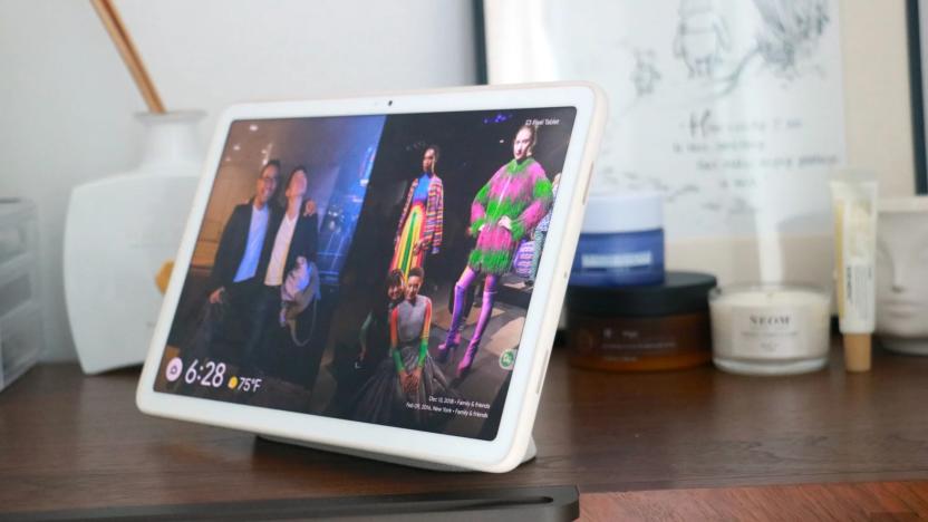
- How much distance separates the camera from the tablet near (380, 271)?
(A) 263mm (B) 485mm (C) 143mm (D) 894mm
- (D) 894mm
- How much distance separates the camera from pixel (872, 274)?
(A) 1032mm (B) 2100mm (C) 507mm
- (A) 1032mm
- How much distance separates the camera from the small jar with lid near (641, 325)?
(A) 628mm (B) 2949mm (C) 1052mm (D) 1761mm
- (C) 1052mm
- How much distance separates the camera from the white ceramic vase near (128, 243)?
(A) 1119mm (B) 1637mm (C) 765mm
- (A) 1119mm
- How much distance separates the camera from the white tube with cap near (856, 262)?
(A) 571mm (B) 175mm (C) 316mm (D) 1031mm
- (D) 1031mm
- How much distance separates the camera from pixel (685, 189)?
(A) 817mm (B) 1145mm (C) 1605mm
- (B) 1145mm
